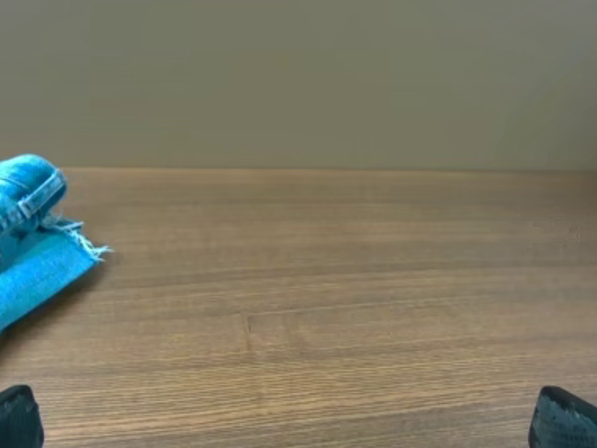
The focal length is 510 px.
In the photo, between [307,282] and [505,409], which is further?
[307,282]

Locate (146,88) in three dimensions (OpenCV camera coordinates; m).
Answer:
(-0.167, -0.149, 0.557)

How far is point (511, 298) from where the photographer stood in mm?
442

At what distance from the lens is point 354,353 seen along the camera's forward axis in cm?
36.2

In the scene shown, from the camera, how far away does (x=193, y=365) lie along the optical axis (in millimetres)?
334

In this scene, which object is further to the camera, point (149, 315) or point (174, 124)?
point (174, 124)

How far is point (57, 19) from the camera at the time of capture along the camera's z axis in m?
0.504

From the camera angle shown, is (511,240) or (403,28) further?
(403,28)

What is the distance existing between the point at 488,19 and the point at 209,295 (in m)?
0.453

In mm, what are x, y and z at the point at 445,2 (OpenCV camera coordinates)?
(164, -248, 571)

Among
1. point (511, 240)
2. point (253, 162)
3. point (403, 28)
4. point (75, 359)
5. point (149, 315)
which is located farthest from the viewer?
point (253, 162)

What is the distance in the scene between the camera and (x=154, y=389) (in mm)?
314

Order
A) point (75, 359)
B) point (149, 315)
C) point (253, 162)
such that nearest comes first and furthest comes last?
point (75, 359), point (149, 315), point (253, 162)

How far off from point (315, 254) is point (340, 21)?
267mm

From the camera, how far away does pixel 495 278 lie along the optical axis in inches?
18.40

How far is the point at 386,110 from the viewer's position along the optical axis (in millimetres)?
626

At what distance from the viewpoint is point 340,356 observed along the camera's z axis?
14.05 inches

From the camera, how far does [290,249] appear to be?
474mm

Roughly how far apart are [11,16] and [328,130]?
0.356 metres

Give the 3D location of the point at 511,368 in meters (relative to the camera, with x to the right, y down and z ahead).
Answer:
(0.153, 0.104, 0.364)

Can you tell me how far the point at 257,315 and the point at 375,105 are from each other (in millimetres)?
339

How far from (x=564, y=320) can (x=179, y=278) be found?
323mm

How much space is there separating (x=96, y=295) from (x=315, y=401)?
18.9 cm
